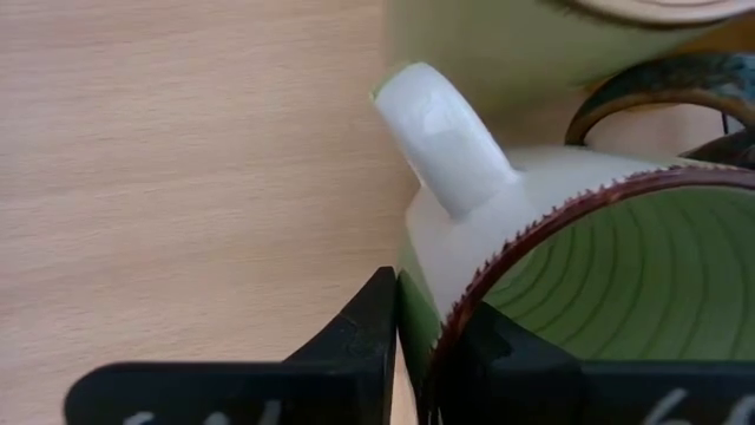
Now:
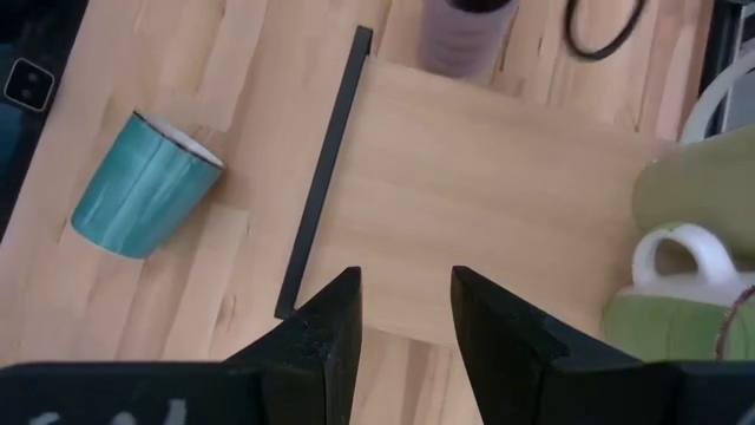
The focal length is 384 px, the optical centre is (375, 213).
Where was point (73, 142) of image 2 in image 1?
out of view
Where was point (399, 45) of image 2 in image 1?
out of view
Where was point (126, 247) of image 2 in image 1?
out of view
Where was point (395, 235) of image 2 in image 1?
[29, 278]
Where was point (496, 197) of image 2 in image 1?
[172, 152]
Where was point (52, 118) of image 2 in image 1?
out of view
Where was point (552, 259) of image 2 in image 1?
[299, 209]
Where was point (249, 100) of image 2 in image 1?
out of view
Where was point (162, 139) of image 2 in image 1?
out of view
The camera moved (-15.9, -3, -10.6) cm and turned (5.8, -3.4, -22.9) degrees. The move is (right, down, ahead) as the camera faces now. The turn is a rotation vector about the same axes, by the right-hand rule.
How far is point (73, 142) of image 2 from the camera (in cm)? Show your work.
Same point in image 1: out of view, so can't triangulate
Estimated depth ≈ 41.0 cm
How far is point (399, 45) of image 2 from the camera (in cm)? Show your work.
Same point in image 1: out of view, so can't triangulate
Estimated depth ≈ 44.9 cm
